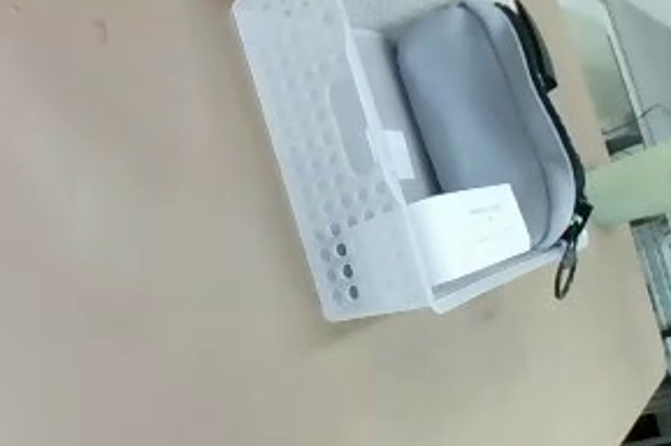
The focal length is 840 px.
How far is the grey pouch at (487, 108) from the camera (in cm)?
59.7
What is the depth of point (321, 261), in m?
0.465
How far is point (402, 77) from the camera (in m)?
0.606
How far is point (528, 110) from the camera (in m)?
0.578
